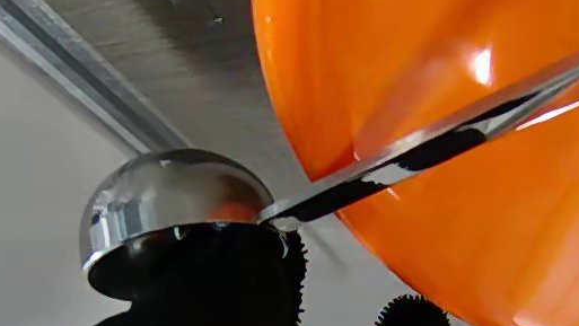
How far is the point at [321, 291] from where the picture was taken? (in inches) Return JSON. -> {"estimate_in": 13.0}
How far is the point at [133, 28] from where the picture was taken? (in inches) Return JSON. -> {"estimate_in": 7.0}
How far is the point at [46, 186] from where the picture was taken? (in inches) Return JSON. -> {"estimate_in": 6.5}
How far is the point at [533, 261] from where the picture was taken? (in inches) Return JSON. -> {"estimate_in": 4.6}
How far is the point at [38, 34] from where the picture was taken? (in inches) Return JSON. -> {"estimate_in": 7.8}
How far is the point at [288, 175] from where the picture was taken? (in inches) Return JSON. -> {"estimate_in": 8.7}
